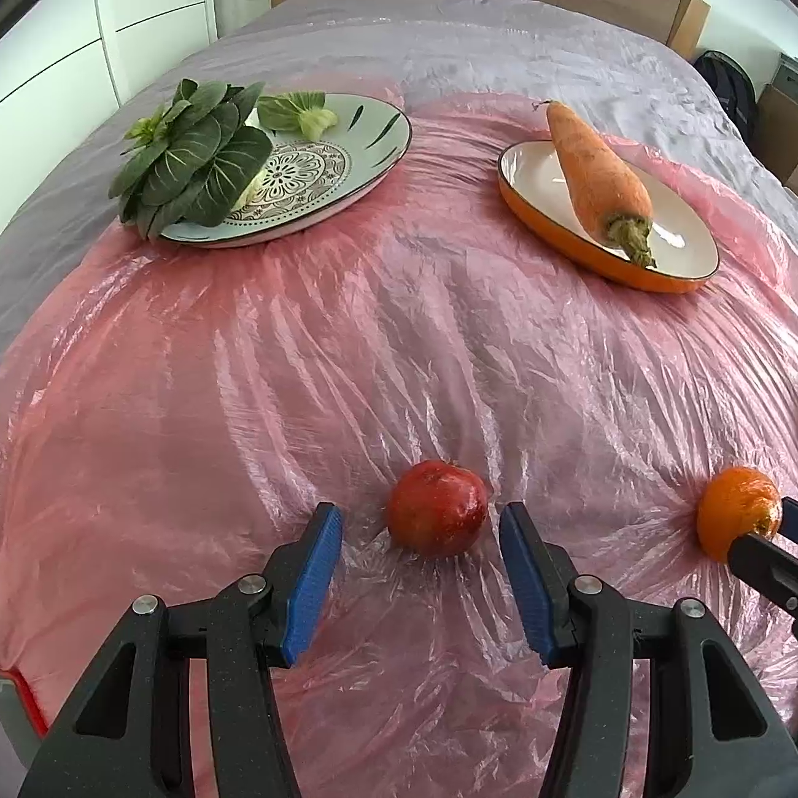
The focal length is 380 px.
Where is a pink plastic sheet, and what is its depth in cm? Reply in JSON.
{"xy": [181, 400], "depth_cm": 12.7}
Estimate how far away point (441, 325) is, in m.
0.15
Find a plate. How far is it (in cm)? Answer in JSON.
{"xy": [310, 178], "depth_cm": 21.8}
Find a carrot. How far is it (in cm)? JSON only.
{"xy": [611, 201], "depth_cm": 16.6}
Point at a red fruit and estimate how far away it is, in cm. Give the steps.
Pixel: (437, 505)
Endpoints: (392, 492), (480, 526)
Span in pixels = √((480 − 392)² + (526 − 492)²) = 94 px
Actual span ≈ 3.1 cm
Distance from the camera = focal length × actual span ÷ span in pixels = 380 × 3.1 ÷ 94 = 12.5 cm
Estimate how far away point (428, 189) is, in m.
0.21
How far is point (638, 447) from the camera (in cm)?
14.0
